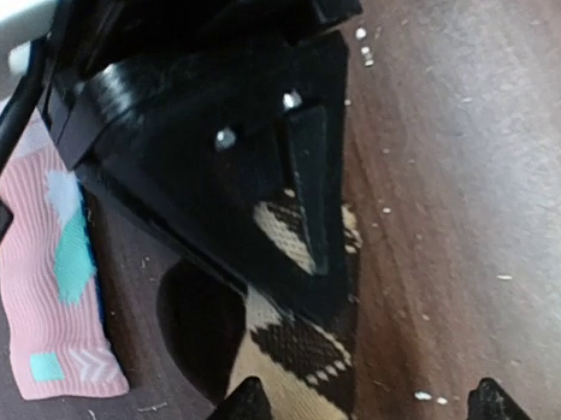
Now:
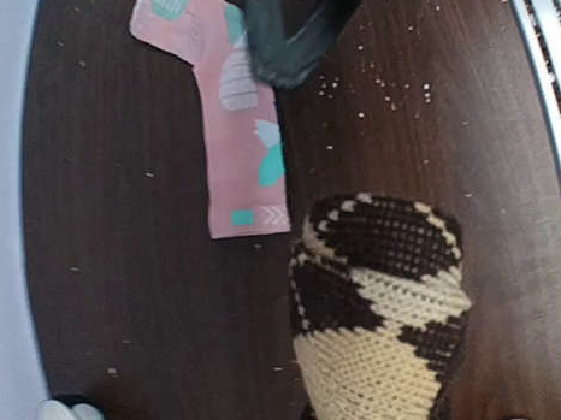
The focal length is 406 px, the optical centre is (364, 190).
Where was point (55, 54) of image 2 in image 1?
out of view
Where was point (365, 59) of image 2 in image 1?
hidden
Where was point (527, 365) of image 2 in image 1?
out of view
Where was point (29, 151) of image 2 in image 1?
out of view
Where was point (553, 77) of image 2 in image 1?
out of view
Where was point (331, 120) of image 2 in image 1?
hidden
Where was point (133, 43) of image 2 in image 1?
out of view
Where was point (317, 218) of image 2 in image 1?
on the gripper
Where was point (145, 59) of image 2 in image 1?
out of view
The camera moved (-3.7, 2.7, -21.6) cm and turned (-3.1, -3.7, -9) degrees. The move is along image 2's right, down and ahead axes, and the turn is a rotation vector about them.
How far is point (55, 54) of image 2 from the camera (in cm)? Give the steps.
In image 1: out of view, so can't triangulate
Depth by eye ≈ 47.8 cm
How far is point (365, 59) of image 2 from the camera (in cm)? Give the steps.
In image 1: hidden, so can't triangulate
Depth by eye ≈ 37.7 cm
